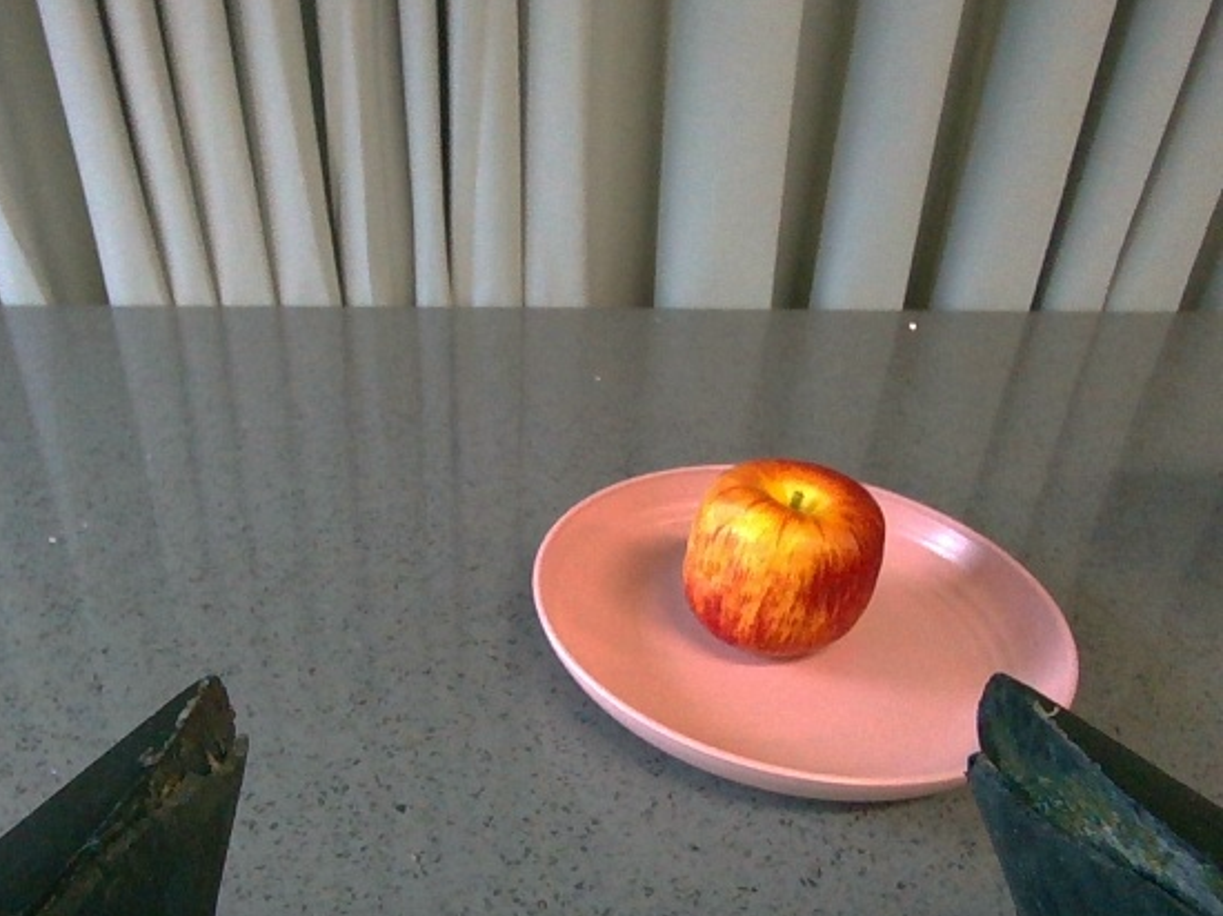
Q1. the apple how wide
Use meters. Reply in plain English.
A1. For the apple, the width is 0.066 meters.

